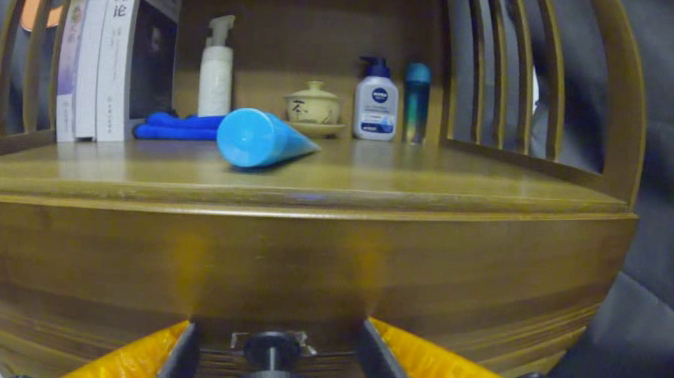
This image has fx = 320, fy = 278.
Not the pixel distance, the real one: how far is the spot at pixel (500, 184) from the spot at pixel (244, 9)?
approx 0.438 m

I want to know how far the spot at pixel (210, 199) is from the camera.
Its depth is about 0.116 m.

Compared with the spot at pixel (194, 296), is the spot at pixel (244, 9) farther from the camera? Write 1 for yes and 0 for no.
1

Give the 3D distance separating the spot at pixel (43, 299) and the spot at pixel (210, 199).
About 0.122 m apart.

